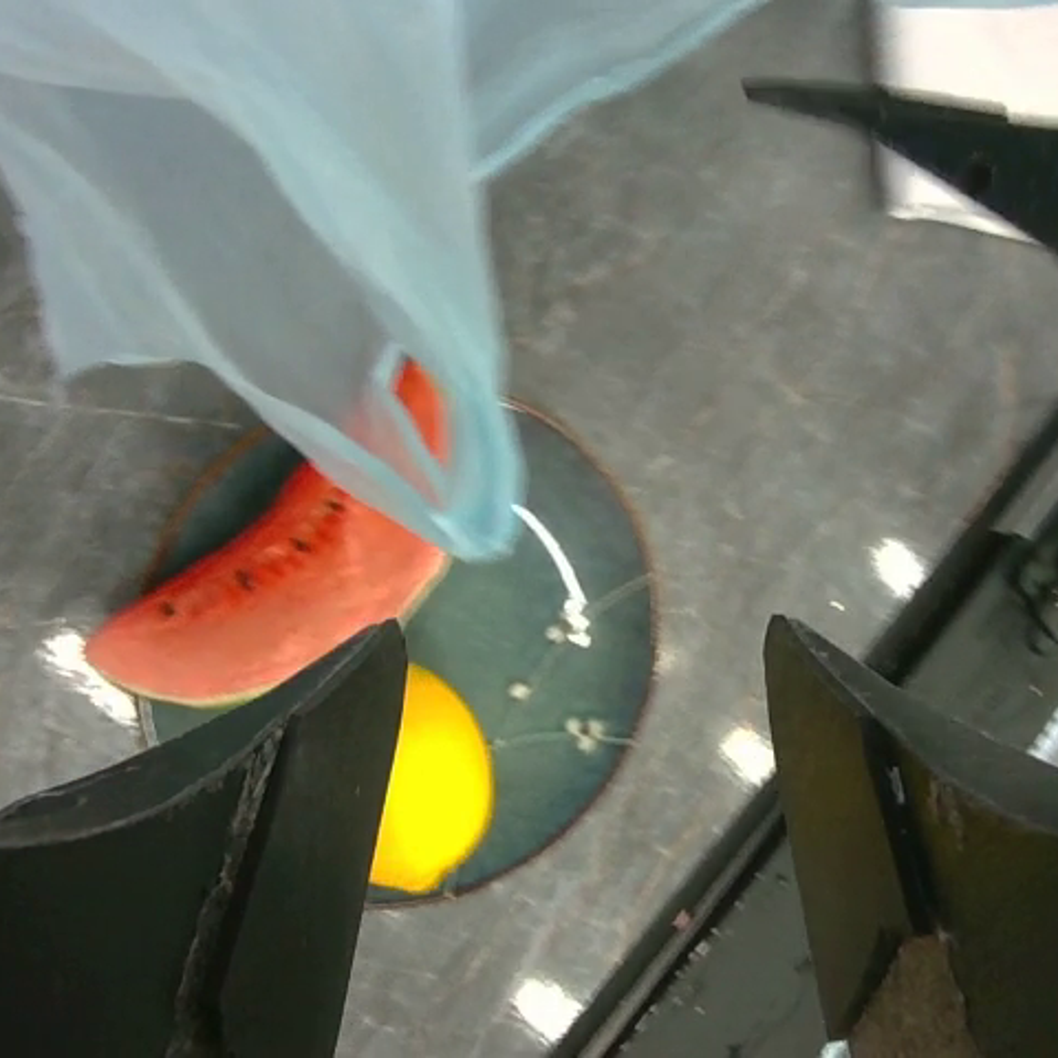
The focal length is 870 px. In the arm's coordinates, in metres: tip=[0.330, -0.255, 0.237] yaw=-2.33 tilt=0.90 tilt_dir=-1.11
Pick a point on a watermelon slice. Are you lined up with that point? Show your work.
Watermelon slice: at (322, 567)
Spot straight below the gripper: (394, 562)
Gap right in the image ~ -0.024 m
Gap up in the image ~ -0.001 m
Image right, in the arm's axes = (cos(yaw), sin(yaw)) = (cos(-2.33), sin(-2.33)) = (-0.688, -0.725)
Image up, in the arm's axes = (-sin(yaw), cos(yaw)) = (0.725, -0.688)
Move = gap right * image right + gap up * image up = -0.024 * (-0.688, -0.725) + (-0.001) * (0.725, -0.688) = (0.016, 0.018) m
Goal = tip + move = (0.330, -0.255) + (0.016, 0.018) = (0.346, -0.237) m
Length of the move = sqrt(0.016**2 + 0.018**2) = 0.024 m
Lined up (within 0.02 m)? 0.024 >= 0.02, so no
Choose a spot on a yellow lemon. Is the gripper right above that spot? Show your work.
Yellow lemon: at (439, 794)
Spot straight below the gripper: (394, 562)
Gap right in the image ~ 0.013 m
Gap up in the image ~ -0.083 m
Image right, in the arm's axes = (cos(yaw), sin(yaw)) = (cos(-2.33), sin(-2.33)) = (-0.688, -0.725)
Image up, in the arm's axes = (-sin(yaw), cos(yaw)) = (0.725, -0.688)
Move = gap right * image right + gap up * image up = 0.013 * (-0.688, -0.725) + (-0.083) * (0.725, -0.688) = (-0.069, 0.048) m
Goal = tip + move = (0.330, -0.255) + (-0.069, 0.048) = (0.261, -0.207) m
Length of the move = sqrt((-0.069)**2 + 0.048**2) = 0.084 m
Lined up (within 0.02 m)? 0.084 >= 0.02, so no
